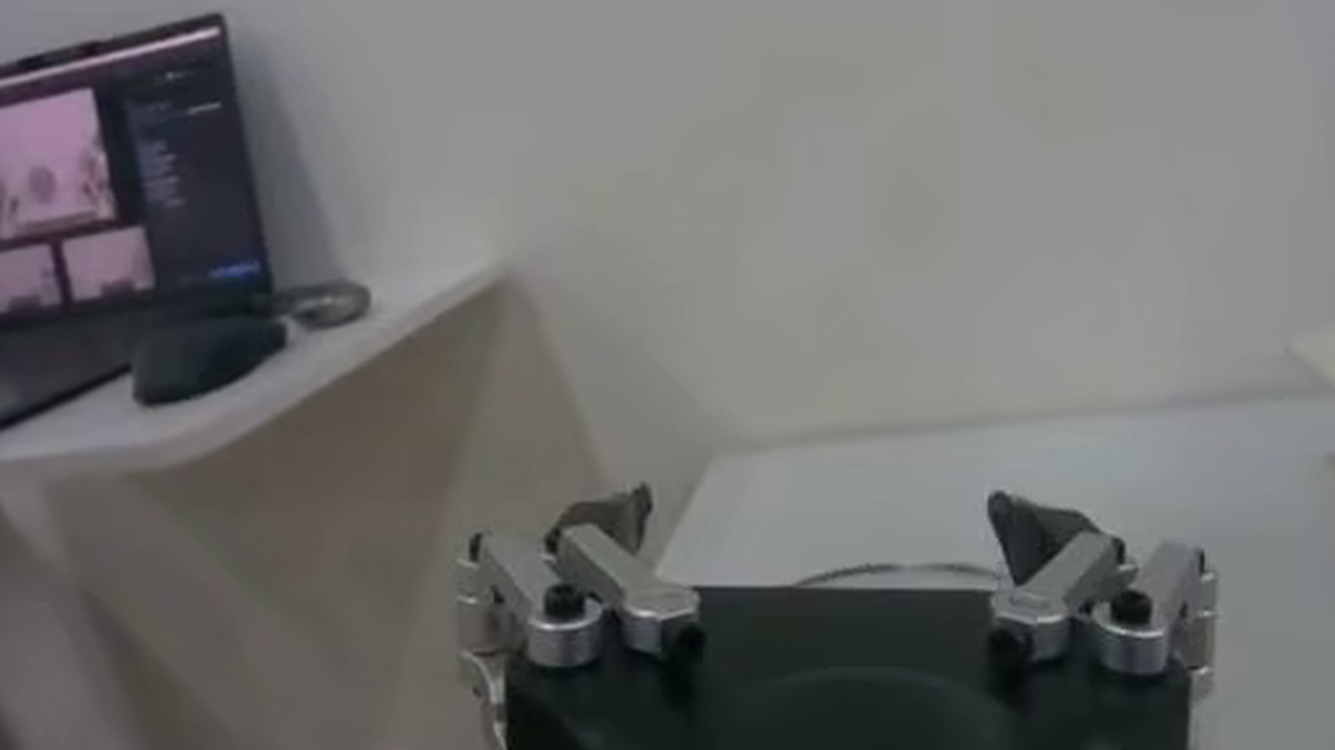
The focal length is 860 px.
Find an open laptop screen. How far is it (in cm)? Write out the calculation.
Pixel: (113, 179)
Opposite edges: (74, 49), (117, 304)
Span in pixels = √((117 − 74)² + (304 − 49)²) = 259 px
Physical span ≈ 23.1 cm
Distance from the camera = focal length × physical span ÷ span in pixels = 860 × 23.1 ÷ 259 = 76.7 cm
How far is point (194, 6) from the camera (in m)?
0.762
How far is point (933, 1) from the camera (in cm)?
64.7
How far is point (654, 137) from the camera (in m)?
0.716
